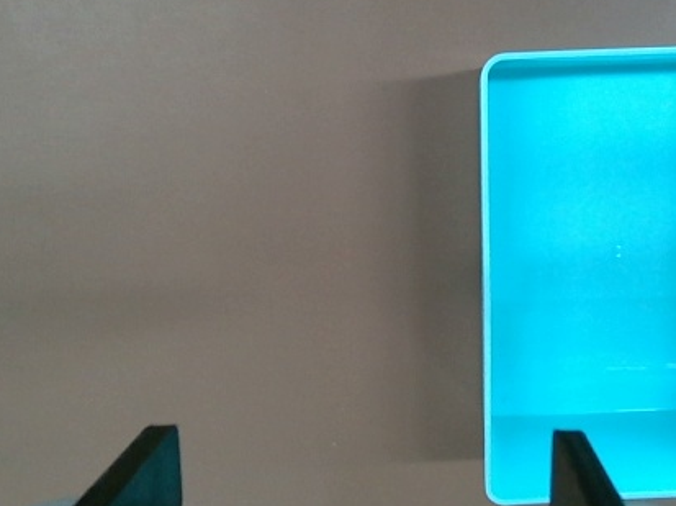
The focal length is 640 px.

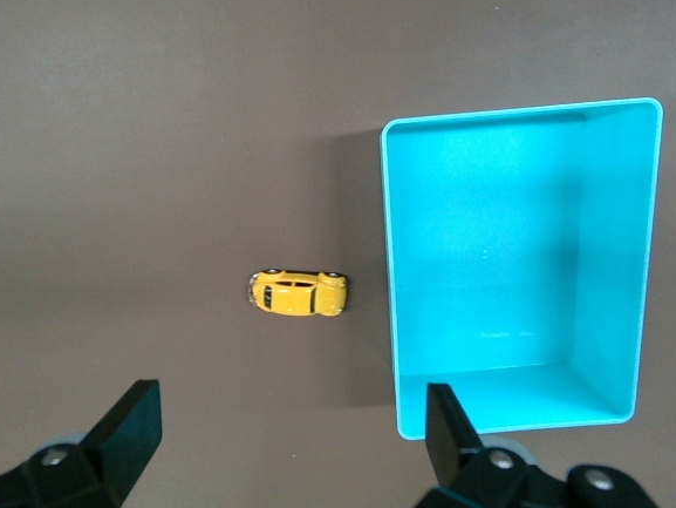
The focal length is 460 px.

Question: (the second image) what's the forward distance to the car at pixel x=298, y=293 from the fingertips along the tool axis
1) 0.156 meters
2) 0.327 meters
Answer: 2) 0.327 meters

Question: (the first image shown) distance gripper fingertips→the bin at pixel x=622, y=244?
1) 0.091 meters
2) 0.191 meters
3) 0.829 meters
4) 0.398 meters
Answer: 4) 0.398 meters

